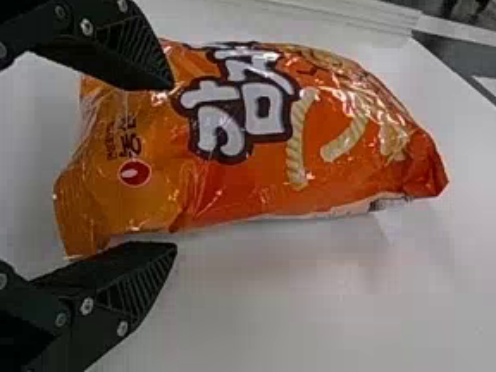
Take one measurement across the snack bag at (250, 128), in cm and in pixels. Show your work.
Physical span ≈ 19.4 cm
Endpoints: (75, 156), (400, 105)
Apparent span = √((400 − 75)² + (156 − 105)²) = 329 px
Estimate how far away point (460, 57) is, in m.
3.55
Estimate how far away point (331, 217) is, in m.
0.26
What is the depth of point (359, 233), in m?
0.26
